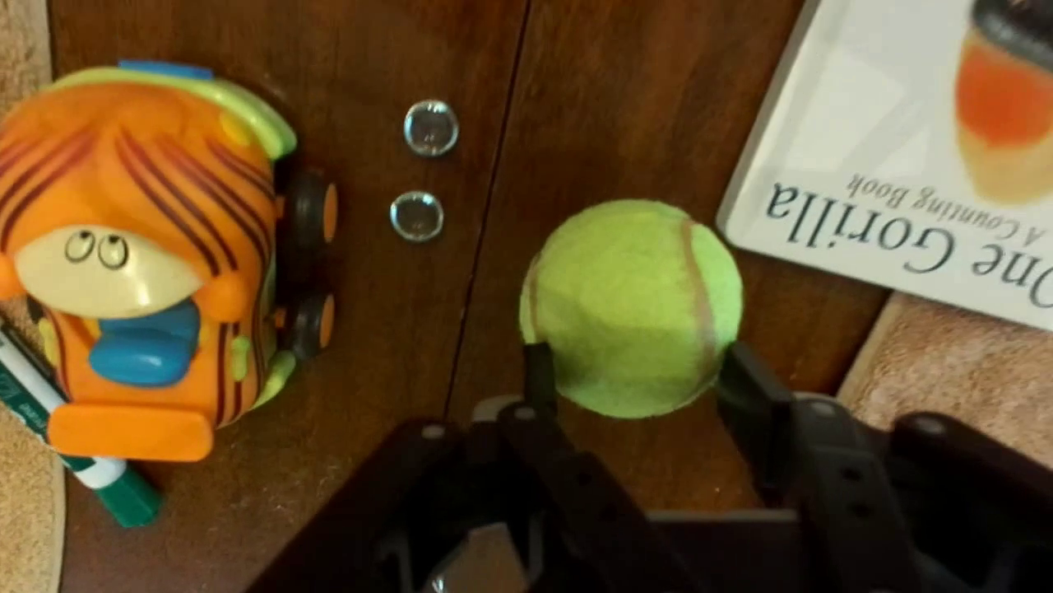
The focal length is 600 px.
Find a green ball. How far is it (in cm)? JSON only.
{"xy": [628, 305], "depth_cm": 14.8}
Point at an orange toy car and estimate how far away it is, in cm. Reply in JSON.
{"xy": [140, 271], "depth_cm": 16.4}
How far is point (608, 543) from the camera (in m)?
0.081
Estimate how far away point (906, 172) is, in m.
0.220
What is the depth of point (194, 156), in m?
0.166
